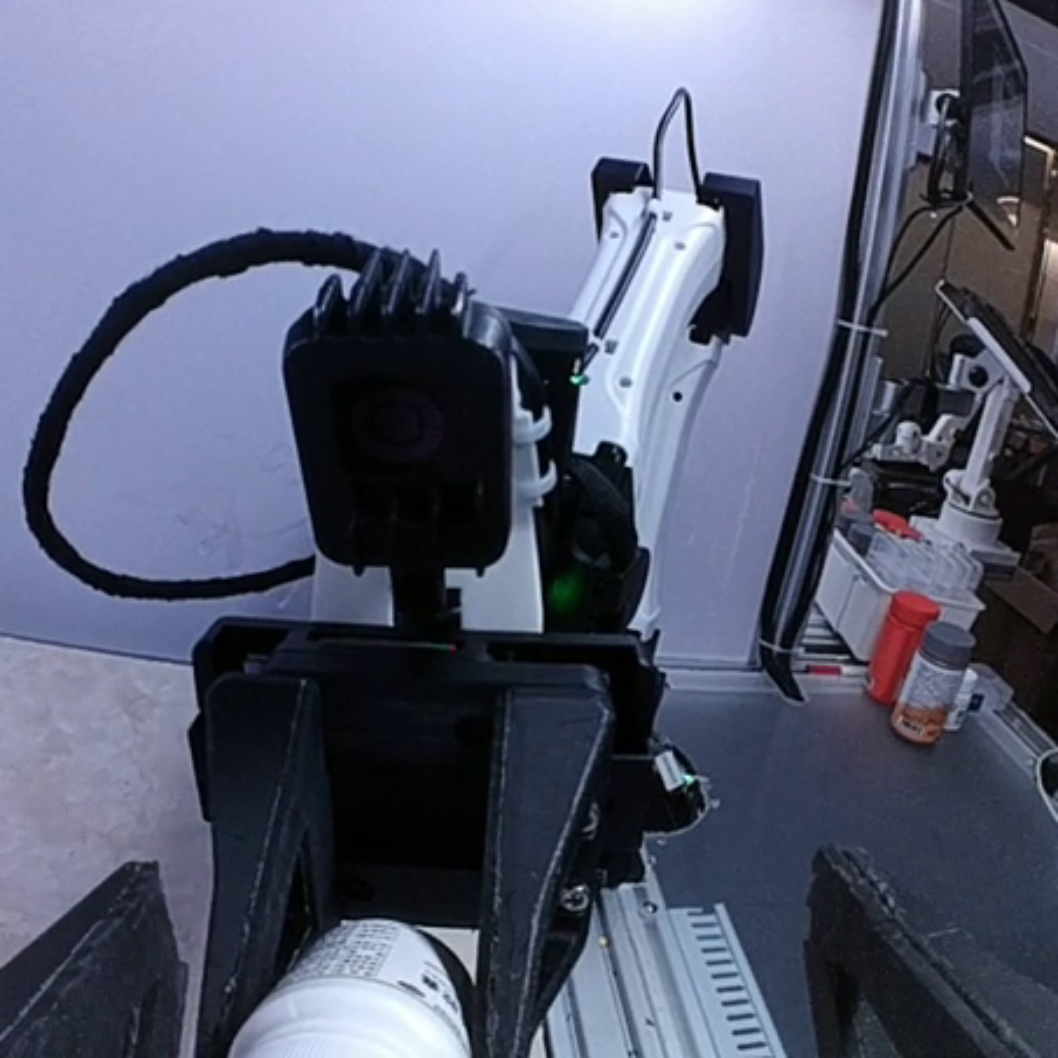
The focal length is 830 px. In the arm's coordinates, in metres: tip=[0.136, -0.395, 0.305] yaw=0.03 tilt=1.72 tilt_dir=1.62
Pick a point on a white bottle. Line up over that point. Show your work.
White bottle: pixel (372, 993)
Where the gripper would land: (472, 1011)
Gap right in the image ≈ -0.014 m
Gap up in the image ≈ -0.005 m, ignoring height (the point only appears above the landing spot because of the viewpoint)
Image right, in the arm's axes = (cos(yaw), sin(yaw)) = (cos(0.03), sin(0.03)) = (1.000, 0.030)
Image up, in the arm's axes = (-sin(yaw), cos(yaw)) = (-0.030, 1.000)
Move = gap right * image right + gap up * image up = -0.014 * (1.000, 0.030) + (-0.005) * (-0.030, 1.000) = (-0.014, -0.005) m
New position = tip + move = (0.136, -0.395) + (-0.014, -0.005) = (0.122, -0.400) m
Distance to move = sqrt((-0.014)^2 + (-0.005)^2) = 0.015 m
Already lined up (within 0.02 m)? 0.015 < 0.02, so yes
